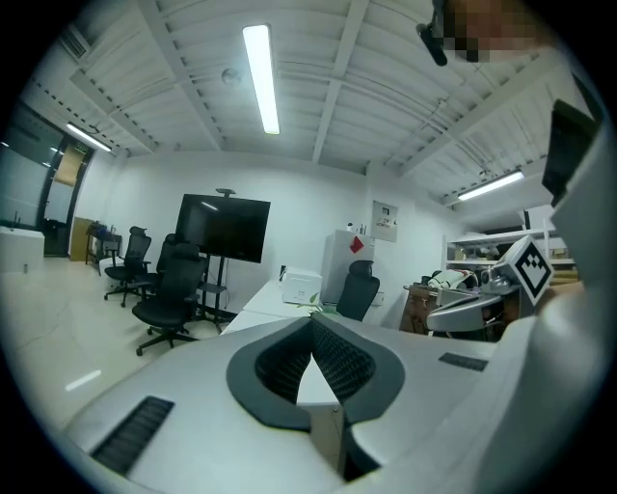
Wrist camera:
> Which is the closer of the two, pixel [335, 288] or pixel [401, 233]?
pixel [335, 288]
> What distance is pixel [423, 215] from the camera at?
2.16 m
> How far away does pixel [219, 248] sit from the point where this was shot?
1.40 m
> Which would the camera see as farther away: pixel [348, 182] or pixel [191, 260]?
pixel [348, 182]
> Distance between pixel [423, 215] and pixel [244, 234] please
2.85 m
